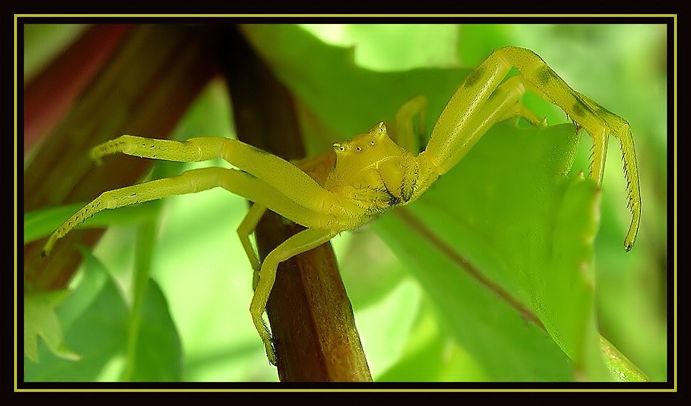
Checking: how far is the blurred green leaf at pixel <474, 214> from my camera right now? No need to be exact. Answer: About 4 centimetres.
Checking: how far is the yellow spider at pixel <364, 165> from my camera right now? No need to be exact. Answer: About 4 centimetres.
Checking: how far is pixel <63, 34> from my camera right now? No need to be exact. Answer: About 4 centimetres.
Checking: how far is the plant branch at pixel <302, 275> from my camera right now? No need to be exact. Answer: About 4 centimetres.
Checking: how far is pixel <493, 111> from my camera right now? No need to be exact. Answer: About 4 centimetres.
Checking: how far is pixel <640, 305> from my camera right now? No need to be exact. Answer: About 6 centimetres.
